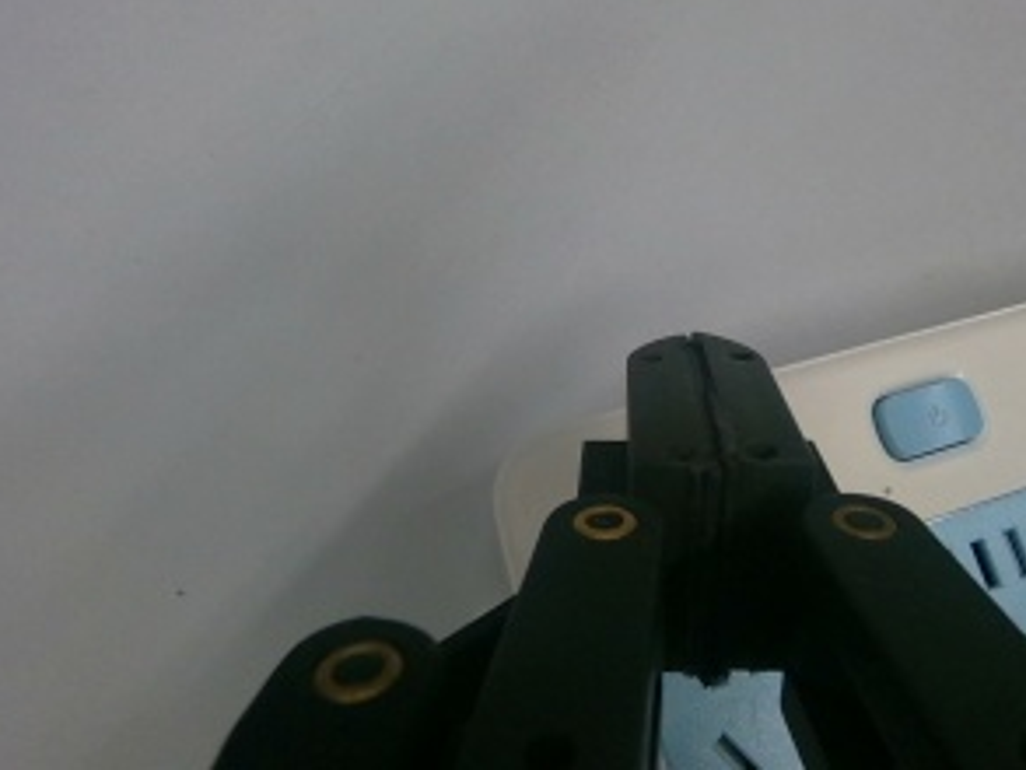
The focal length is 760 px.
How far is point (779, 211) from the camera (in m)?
0.175
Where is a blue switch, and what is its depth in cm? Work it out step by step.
Position in the image: (926, 414)
Edges: (916, 385), (937, 448)
Size in the image = sqrt((937 - 916)^2 + (448 - 385)^2) = 66 px
Physical size: about 1.2 cm
Distance from the camera = focal length * physical size / size in the image = 760 * 1.2 / 66 = 13.8 cm
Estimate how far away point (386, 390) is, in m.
0.152
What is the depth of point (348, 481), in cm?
14.6
